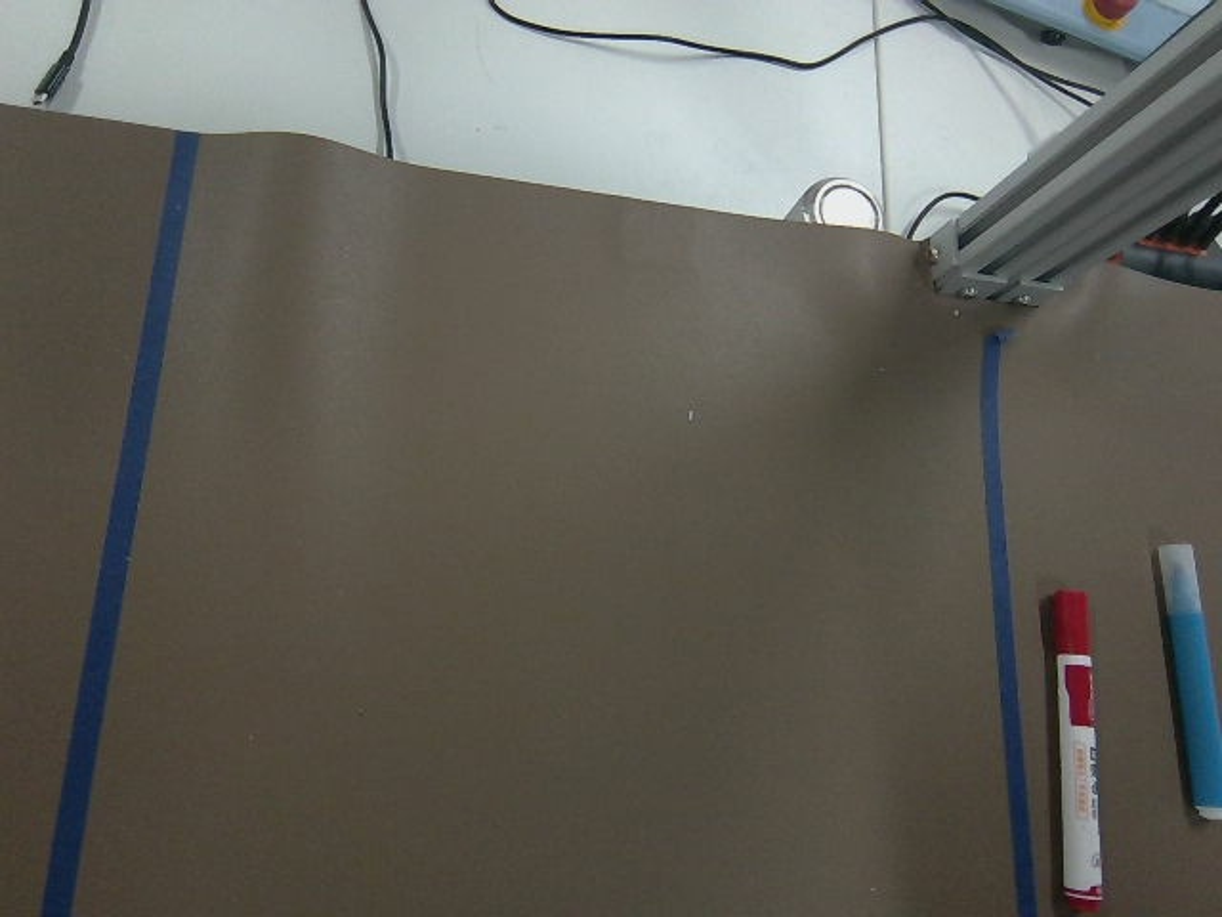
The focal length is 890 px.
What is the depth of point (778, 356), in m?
0.44
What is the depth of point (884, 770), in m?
0.40
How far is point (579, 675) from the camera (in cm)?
38.1
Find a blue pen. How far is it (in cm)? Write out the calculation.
Position in the image: (1186, 621)
Endpoints: (1176, 545), (1214, 818)
Span in the image = sqrt((1214 - 1176)^2 + (818 - 545)^2) = 276 px
Physical span: about 13.2 cm
Distance from the camera = focal length * physical span / span in the image = 890 * 13.2 / 276 = 42.6 cm
